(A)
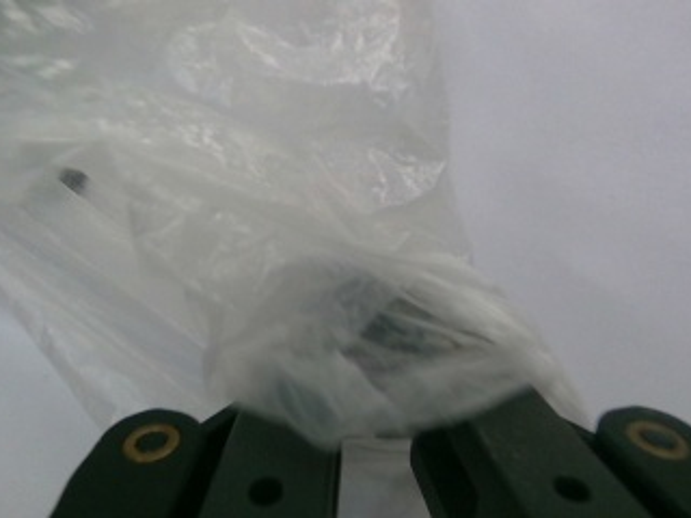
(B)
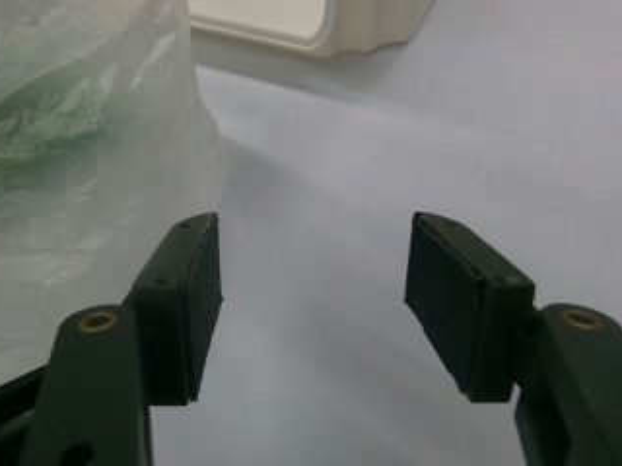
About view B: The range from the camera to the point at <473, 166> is 17.9 centimeters.
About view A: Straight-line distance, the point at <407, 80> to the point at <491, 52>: 2.7 centimeters.
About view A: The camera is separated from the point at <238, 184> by 13.7 centimeters.
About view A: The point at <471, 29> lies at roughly 14.9 centimeters from the camera.
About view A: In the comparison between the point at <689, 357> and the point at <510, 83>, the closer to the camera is the point at <689, 357>.
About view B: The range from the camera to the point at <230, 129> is 21.0 centimeters.
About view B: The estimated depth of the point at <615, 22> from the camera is 21.4 centimeters.
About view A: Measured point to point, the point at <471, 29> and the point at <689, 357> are 11.2 centimeters apart.
